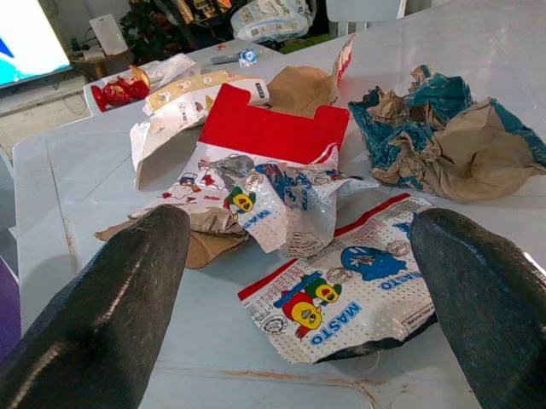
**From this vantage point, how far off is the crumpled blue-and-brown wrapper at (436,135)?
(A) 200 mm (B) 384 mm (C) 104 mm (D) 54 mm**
(A) 200 mm

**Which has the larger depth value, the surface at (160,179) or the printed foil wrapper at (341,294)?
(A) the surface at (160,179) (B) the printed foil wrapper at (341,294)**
(A) the surface at (160,179)

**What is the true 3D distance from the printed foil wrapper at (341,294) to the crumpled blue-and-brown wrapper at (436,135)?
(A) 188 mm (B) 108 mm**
(B) 108 mm

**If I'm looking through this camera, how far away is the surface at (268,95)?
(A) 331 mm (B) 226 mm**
(A) 331 mm

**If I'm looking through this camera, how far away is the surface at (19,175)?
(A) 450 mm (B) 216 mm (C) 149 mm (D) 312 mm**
(D) 312 mm

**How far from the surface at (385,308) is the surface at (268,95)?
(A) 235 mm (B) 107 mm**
(A) 235 mm

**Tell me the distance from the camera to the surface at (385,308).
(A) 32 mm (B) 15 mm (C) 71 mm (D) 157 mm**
(D) 157 mm

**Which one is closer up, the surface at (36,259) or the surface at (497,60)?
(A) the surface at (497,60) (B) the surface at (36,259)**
(B) the surface at (36,259)

